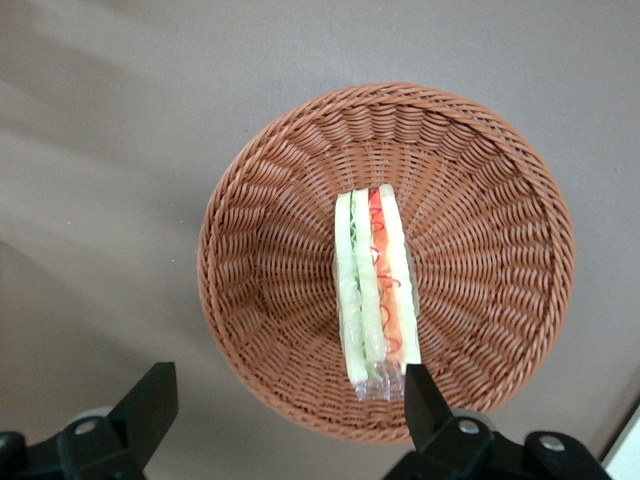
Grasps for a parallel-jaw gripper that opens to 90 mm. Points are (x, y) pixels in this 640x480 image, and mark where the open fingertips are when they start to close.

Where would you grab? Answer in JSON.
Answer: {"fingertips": [[324, 335], [434, 299]]}

